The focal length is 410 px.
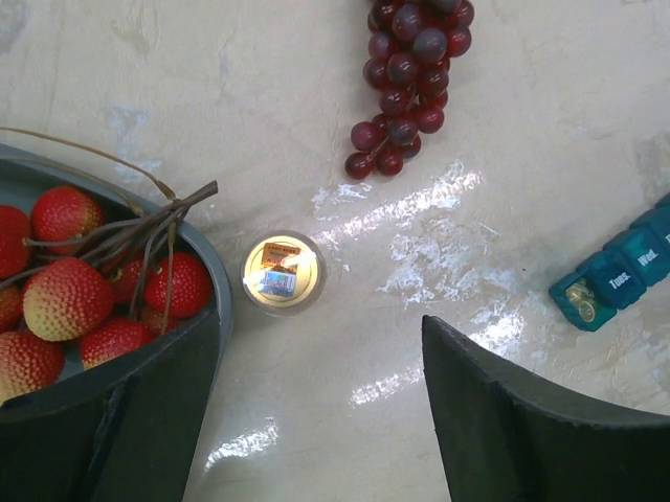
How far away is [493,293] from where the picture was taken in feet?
1.014

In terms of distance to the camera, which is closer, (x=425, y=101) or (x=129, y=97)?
(x=425, y=101)

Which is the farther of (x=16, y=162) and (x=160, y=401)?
(x=16, y=162)

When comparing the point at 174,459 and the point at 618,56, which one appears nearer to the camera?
the point at 174,459

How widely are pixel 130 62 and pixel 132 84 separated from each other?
0.017 meters

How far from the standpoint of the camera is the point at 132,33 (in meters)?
0.298

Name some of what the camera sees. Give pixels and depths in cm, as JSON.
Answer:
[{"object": "dark green tray", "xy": [209, 266], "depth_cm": 23.0}, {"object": "table", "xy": [157, 84], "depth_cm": 29.7}, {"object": "small round jar", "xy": [283, 274], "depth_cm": 20.2}]

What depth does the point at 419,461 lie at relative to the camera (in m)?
0.296

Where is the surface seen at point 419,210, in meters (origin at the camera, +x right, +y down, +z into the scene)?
(0.058, -0.033, 0.308)

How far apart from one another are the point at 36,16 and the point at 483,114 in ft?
1.112

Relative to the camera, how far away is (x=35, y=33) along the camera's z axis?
0.292 m

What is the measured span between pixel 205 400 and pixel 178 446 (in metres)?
0.024

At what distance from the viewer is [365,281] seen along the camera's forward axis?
30.1 cm

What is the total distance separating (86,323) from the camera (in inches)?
7.70

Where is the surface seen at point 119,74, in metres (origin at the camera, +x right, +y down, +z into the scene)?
(-0.162, -0.132, 0.295)

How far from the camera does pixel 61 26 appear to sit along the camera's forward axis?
29.4 centimetres

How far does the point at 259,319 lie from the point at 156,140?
15.0cm

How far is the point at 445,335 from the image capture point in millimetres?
117
